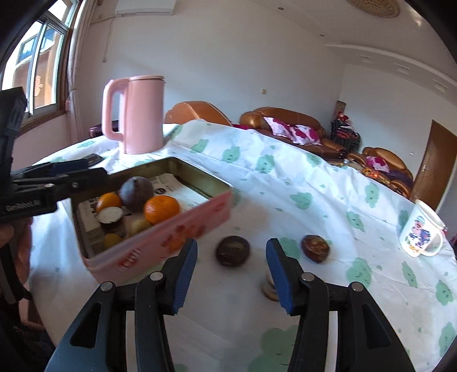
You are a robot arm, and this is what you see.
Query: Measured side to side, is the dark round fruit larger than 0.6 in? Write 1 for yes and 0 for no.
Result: 1
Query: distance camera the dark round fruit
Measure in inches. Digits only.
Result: 6.9
